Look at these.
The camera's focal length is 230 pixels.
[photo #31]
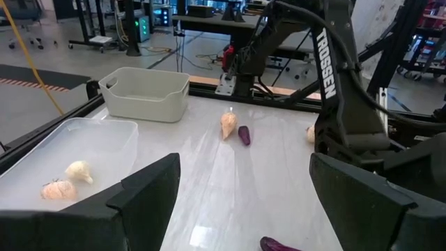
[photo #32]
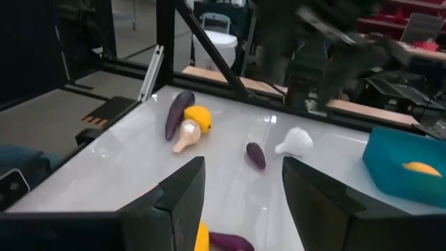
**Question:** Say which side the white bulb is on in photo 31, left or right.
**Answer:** left

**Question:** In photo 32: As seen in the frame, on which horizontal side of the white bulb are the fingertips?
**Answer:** left

